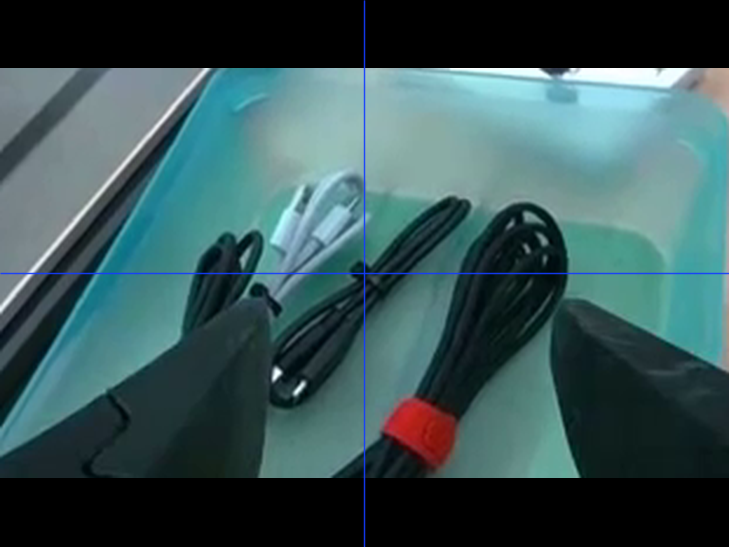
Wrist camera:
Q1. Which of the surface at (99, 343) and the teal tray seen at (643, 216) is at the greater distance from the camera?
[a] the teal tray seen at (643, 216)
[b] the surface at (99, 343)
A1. a

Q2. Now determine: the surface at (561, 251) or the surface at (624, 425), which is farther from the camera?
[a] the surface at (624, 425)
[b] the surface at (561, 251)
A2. b

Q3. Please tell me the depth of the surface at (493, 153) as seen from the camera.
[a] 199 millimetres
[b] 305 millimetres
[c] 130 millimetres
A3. b

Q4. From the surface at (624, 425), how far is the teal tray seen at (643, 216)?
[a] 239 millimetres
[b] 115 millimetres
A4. a

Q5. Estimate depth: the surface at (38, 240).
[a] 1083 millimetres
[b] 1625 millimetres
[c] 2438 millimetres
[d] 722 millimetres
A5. b

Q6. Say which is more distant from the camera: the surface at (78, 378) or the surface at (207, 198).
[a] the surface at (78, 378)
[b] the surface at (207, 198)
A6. b

